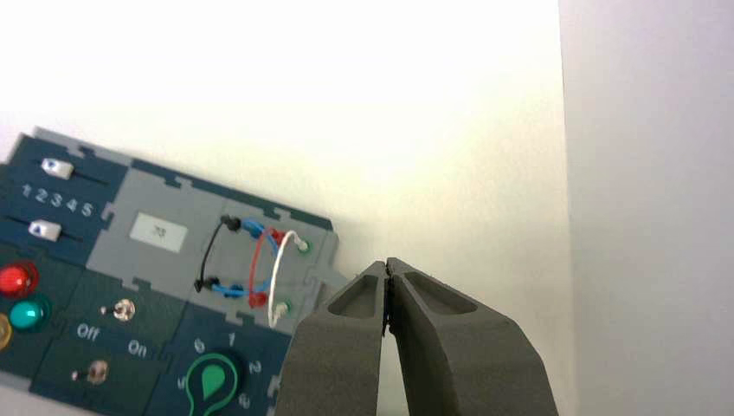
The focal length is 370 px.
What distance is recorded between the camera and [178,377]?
315 mm

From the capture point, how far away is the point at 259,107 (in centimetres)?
44.5

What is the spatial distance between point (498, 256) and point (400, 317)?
0.346m

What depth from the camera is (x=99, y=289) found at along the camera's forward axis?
1.072ft

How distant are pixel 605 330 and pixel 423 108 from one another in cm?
31.5

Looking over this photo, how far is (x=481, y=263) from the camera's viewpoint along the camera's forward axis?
1.408 ft

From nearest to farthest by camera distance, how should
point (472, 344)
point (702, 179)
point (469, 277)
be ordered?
point (472, 344) < point (702, 179) < point (469, 277)

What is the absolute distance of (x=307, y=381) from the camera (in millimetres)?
69

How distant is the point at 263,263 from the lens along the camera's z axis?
1.104 ft

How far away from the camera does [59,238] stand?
335 mm

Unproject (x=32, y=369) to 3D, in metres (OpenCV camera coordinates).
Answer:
(-0.284, 0.140, 0.312)

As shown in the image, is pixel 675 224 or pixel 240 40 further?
pixel 240 40

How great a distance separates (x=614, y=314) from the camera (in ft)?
1.205

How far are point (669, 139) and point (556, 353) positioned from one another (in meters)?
0.249

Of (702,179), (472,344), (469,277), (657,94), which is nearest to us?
(472,344)

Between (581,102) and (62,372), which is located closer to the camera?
(62,372)

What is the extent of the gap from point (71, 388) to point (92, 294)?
7.8 centimetres

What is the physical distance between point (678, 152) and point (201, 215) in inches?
16.63

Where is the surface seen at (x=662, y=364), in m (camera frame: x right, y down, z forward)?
(0.257, 0.137, 0.316)

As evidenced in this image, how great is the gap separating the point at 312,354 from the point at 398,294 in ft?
0.159

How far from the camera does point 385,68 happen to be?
465 mm

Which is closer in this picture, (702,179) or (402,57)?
(702,179)

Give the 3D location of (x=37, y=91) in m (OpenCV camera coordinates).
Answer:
(-0.392, -0.137, 0.437)
